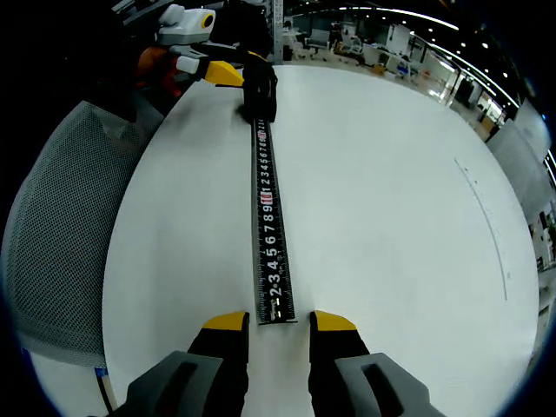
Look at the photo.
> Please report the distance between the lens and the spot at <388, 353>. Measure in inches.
~4.3 in.
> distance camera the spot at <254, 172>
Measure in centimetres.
~18.2 cm.
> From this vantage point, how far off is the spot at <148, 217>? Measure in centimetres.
~16.5 cm.
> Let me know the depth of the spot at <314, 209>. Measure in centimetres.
~17.0 cm.
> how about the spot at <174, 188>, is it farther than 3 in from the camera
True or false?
True.
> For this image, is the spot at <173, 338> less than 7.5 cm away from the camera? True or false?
False.
